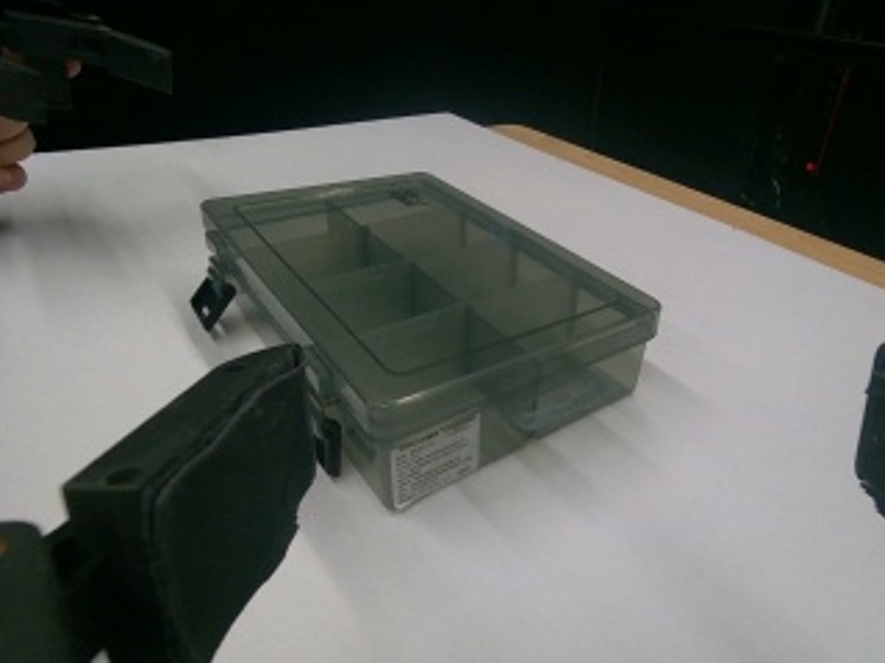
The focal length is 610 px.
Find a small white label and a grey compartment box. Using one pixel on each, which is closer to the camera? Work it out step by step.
Small white label: pixel (434, 461), depth ≈ 21.0 cm
Grey compartment box: pixel (484, 303), depth ≈ 25.6 cm
Comparison: 21.0 < 25.6
Answer: small white label
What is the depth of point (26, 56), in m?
0.339
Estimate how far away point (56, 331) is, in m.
0.288
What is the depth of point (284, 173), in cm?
49.5
